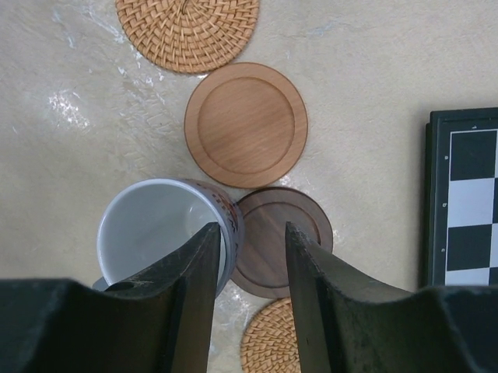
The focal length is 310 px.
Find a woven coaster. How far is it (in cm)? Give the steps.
Pixel: (184, 35)
Edges: (128, 36), (250, 36)
Size in pixels = 250 - 128 = 122 px
Real size ≈ 8.4 cm
Depth = focal length * real size / size in pixels = 310 * 8.4 / 122 = 21.3 cm
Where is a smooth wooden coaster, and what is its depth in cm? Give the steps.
Pixel: (246, 120)
Edges: (246, 63), (246, 187)
Size in pixels = 187 - 63 = 124 px
Real size ≈ 8.8 cm
Depth = focal length * real size / size in pixels = 310 * 8.8 / 124 = 22.0 cm
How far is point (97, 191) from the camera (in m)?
0.227
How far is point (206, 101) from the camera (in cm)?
21.6
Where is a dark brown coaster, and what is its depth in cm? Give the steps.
Pixel: (260, 272)
Edges: (279, 298), (288, 189)
Size in pixels = sqrt((288 - 279)^2 + (298 - 189)^2) = 109 px
Real size ≈ 8.8 cm
Depth = focal length * real size / size in pixels = 310 * 8.8 / 109 = 25.0 cm
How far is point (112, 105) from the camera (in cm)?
21.8
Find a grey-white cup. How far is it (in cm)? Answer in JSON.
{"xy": [148, 221], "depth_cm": 18.1}
